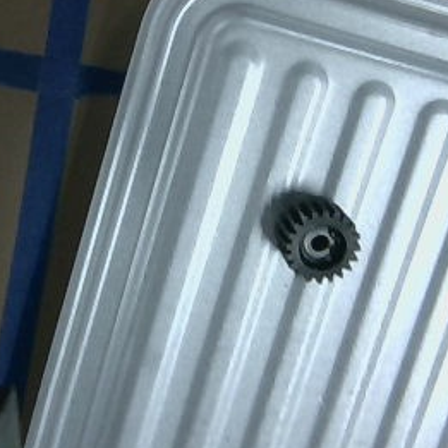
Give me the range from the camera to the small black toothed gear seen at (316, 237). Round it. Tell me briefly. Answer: That's 22 cm.
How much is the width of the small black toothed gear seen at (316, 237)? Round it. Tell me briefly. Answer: Something like 2 cm.
